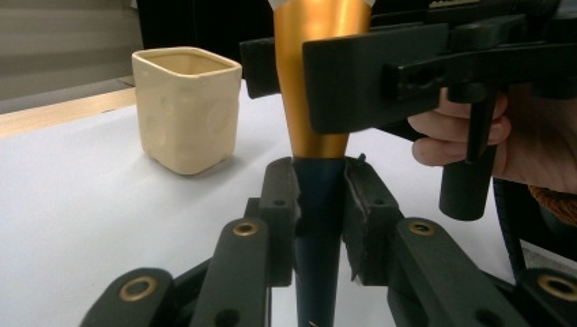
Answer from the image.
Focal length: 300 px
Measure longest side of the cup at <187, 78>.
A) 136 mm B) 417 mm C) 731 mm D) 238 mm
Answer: A)
